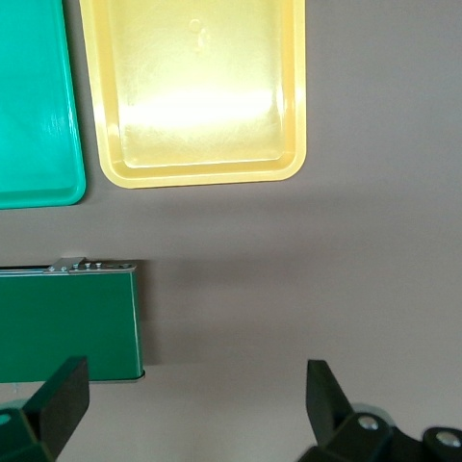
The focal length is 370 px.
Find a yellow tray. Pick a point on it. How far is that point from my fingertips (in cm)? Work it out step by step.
Where the fingertips would meet: pixel (201, 368), depth ≈ 16.4 cm
Yellow tray: pixel (198, 81), depth ≈ 48.1 cm
Ahead = object depth − fingertip depth = 48.1 − 16.4 = 31.7 cm
Right of the fingertips ≈ -2.4 cm
Down from the fingertips ≈ -25.6 cm
Distance = √(ahead² + right² + down²) = √(31.7² + (-2.4)² + (-25.6)²) = 40.8 cm
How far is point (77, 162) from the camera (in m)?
0.480
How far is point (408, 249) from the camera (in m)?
0.538
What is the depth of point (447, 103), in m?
0.494
